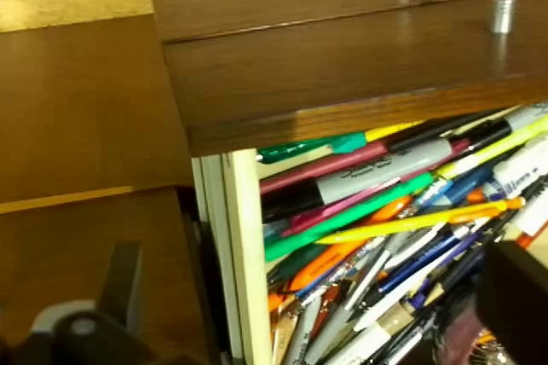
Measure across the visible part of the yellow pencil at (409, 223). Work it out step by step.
Real span ~ 14.2 cm
Edges: (317, 241), (522, 203)
Span in pixels = sqrt((522 - 317)**2 + (241 - 203)**2) = 208 px
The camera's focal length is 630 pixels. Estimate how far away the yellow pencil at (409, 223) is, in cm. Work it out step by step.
Distance = focal length * real span / span in pixels = 630 * 14.2 / 208 = 43.0 cm
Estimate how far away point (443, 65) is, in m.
0.298
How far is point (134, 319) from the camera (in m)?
0.132
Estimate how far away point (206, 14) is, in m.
0.419
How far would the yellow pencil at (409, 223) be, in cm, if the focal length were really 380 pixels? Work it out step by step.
Distance = focal length * real span / span in pixels = 380 * 14.2 / 208 = 25.9 cm
